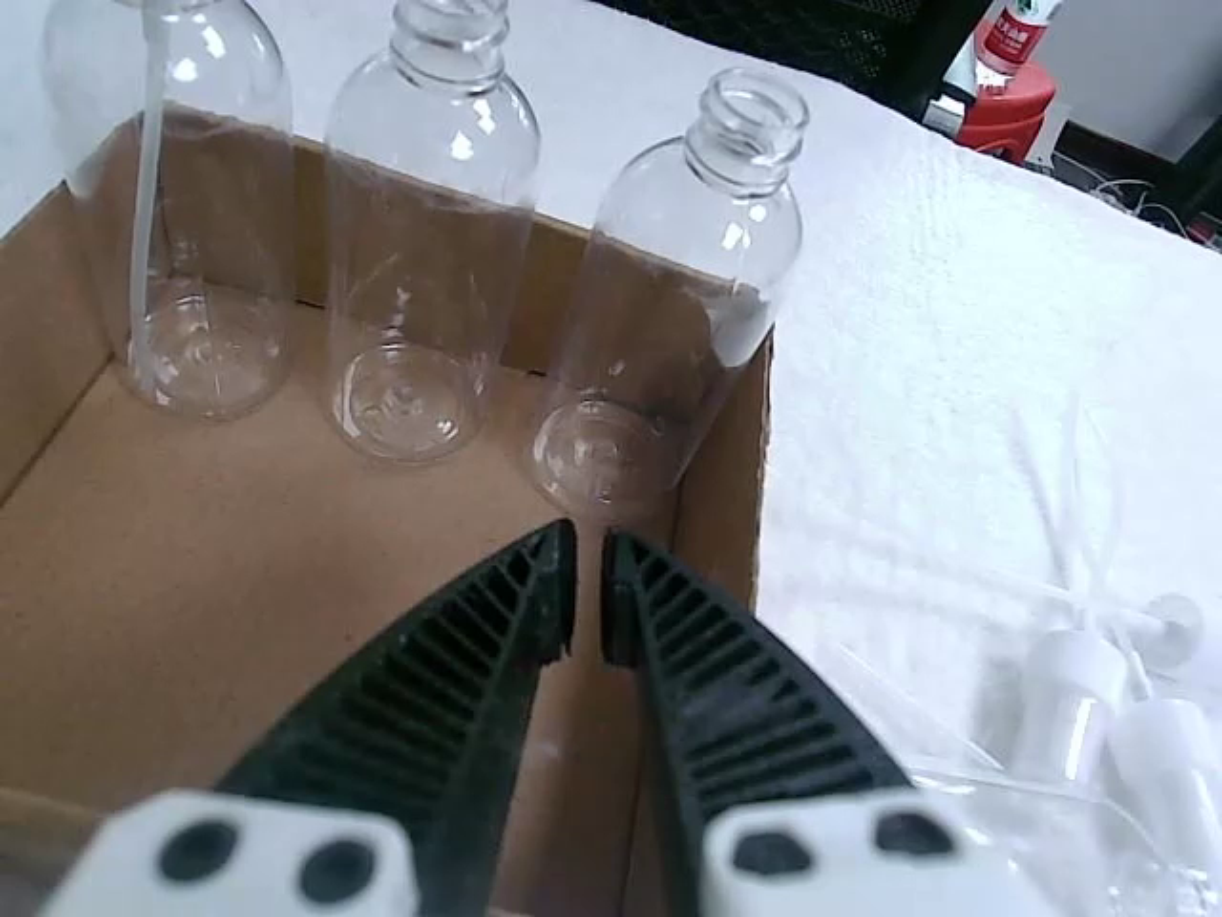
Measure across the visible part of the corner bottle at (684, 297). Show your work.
Actual span ≈ 4.4 cm
Edges: (581, 265), (772, 324)
Span in the image = √((772 − 581)² + (324 − 265)²) = 200 px
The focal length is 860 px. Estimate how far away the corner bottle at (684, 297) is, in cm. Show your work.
Distance = focal length × actual span ÷ span in the image = 860 × 4.4 ÷ 200 = 18.9 cm
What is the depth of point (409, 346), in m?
0.199
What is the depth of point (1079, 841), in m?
0.217
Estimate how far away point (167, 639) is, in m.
0.187
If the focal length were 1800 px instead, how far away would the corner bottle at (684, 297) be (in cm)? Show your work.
Distance = focal length × actual span ÷ span in the image = 1800 × 4.4 ÷ 200 = 39.6 cm
